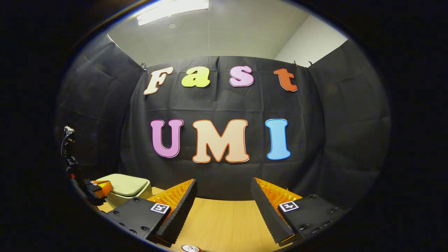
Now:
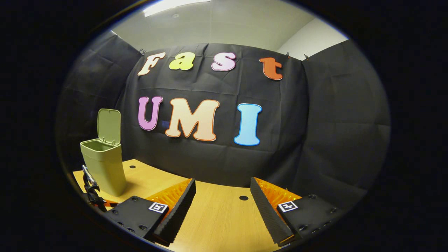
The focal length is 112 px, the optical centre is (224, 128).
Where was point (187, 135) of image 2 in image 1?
[218, 159]
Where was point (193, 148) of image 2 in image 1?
[226, 172]
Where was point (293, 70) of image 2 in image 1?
[304, 79]
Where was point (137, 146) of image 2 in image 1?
[157, 176]
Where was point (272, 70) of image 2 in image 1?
[287, 81]
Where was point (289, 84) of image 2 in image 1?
[304, 94]
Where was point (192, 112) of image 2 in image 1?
[220, 135]
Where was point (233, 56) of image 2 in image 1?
[249, 69]
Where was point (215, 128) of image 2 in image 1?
[247, 148]
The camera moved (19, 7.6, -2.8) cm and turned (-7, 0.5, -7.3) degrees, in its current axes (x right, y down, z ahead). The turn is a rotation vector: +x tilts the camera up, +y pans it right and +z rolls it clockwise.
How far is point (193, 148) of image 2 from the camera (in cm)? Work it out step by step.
In image 1: (226, 172)
Lens distortion: too large to triangulate
Depth ≈ 73.0 cm
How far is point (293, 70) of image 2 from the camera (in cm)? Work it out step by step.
In image 1: (304, 79)
Lens distortion: too large to triangulate
Depth ≈ 72.5 cm
